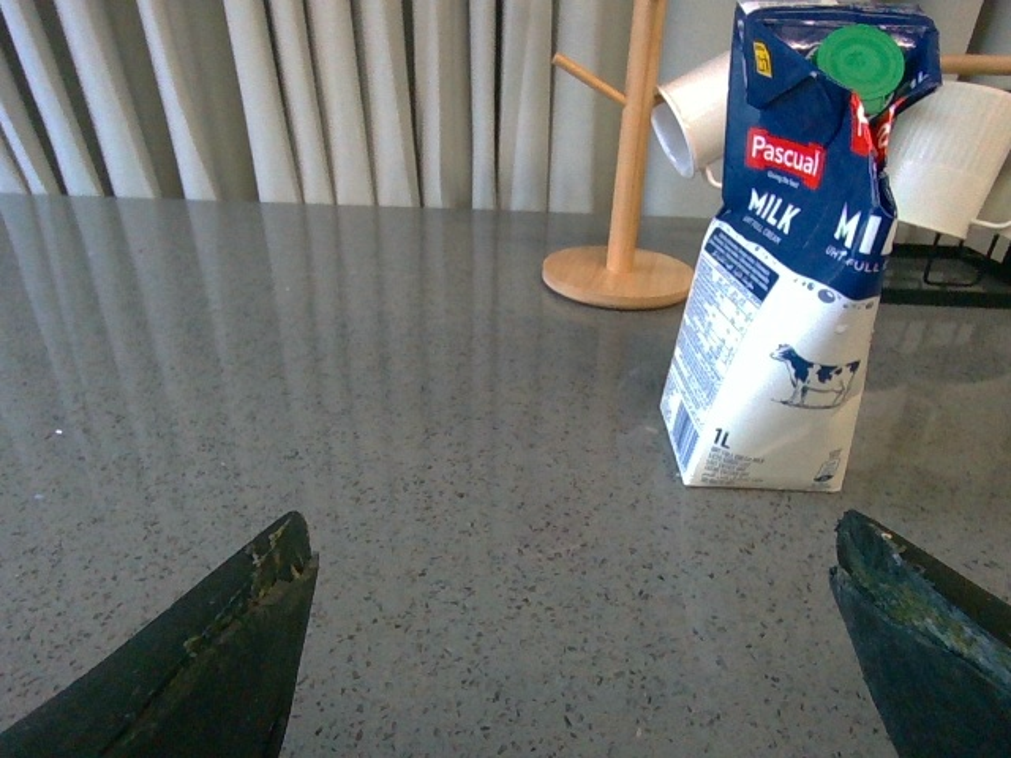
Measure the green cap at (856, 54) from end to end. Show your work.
Physical size ≈ 2.9 cm
Edge pixels: (833, 32), (893, 89)
Apparent size = √((893 − 833)² + (89 − 32)²) = 83 px
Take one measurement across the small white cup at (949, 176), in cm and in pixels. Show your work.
Physical size ≈ 10.3 cm
Edge pixels: (949, 82), (949, 234)
Apparent size = 234 − 82 = 152 px
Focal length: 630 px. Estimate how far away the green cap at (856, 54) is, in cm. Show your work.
Distance = focal length × physical size / apparent size = 630 × 2.9 / 83 = 22.0 cm
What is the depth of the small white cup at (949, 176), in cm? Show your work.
Distance = focal length × physical size / apparent size = 630 × 10.3 / 152 = 42.7 cm
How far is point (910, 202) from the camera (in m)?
0.457
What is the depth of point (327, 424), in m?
0.328
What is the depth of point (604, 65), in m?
0.644
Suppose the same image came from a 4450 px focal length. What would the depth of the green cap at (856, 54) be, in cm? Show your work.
Distance = focal length × physical size / apparent size = 4450 × 2.9 / 83 = 155.5 cm
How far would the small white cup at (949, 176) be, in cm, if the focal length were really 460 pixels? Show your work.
Distance = focal length × physical size / apparent size = 460 × 10.3 / 152 = 31.2 cm
